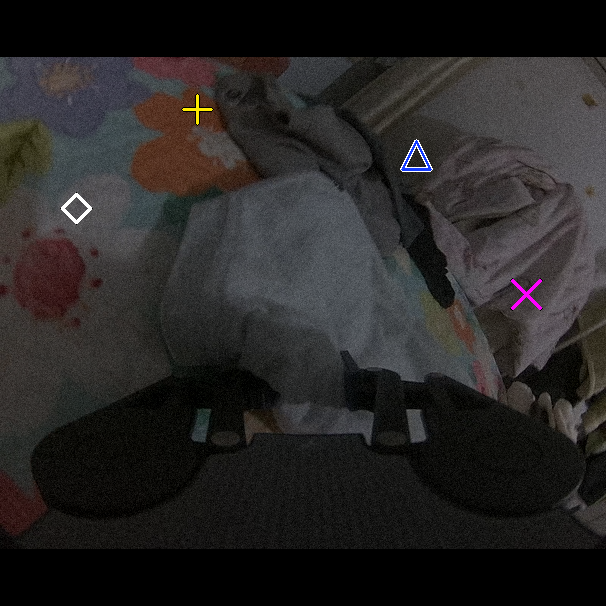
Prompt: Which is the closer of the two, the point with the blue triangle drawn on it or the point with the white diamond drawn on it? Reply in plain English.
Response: The point with the white diamond drawn on it is in front.

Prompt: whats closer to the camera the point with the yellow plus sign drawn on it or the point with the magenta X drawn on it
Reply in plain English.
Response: The point with the yellow plus sign drawn on it is closest.

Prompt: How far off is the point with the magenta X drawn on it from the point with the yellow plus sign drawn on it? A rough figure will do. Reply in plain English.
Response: roughly 96cm

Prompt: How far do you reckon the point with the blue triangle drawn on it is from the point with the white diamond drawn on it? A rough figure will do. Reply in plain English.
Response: Best guess: 136cm.

